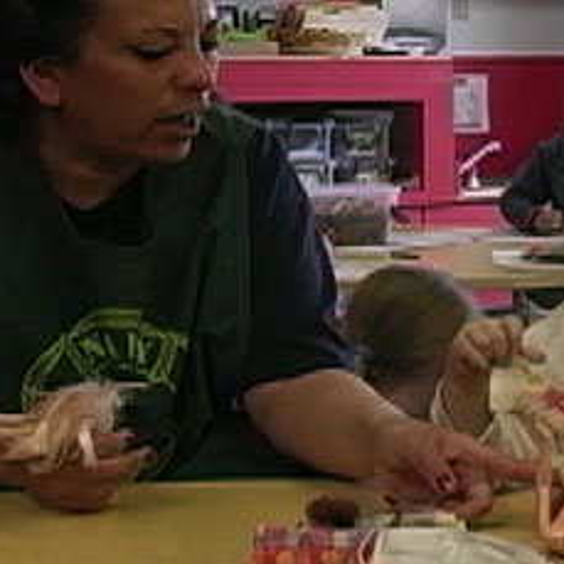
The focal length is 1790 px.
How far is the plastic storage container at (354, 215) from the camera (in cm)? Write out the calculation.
Opposite edges: (308, 192), (399, 192)
True size ≈ 19.9 cm
Size in pixels = 399 - 308 = 91 px
Depth = focal length × true size / size in pixels = 1790 × 19.9 / 91 = 391.4 cm
